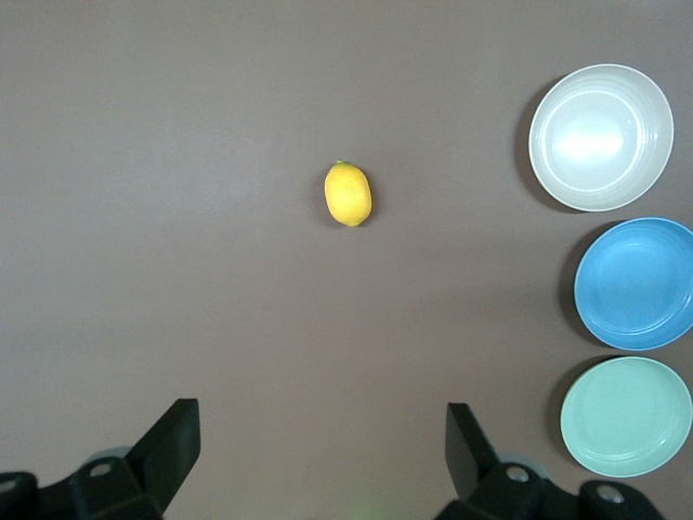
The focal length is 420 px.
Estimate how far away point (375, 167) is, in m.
0.61
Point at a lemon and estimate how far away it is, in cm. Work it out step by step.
Position in the image: (348, 192)
Opposite edges: (348, 163), (348, 225)
Apparent size = 225 − 163 = 62 px
Actual size ≈ 8.5 cm
Distance from the camera = focal length × actual size / apparent size = 420 × 8.5 / 62 = 57.6 cm
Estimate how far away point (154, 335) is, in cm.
65.8
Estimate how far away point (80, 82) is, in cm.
60.2
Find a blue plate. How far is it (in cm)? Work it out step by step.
Position in the image: (633, 278)
Opposite edges: (633, 220), (633, 350)
Apparent size = 350 − 220 = 130 px
Actual size ≈ 19.5 cm
Distance from the camera = focal length × actual size / apparent size = 420 × 19.5 / 130 = 63.0 cm
